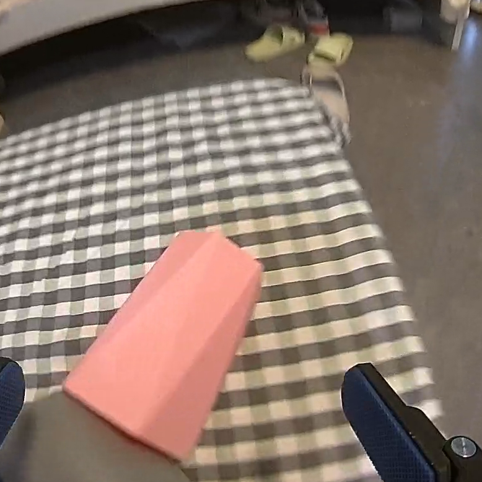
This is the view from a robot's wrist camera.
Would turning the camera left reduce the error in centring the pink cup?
yes
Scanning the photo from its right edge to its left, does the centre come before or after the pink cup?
before
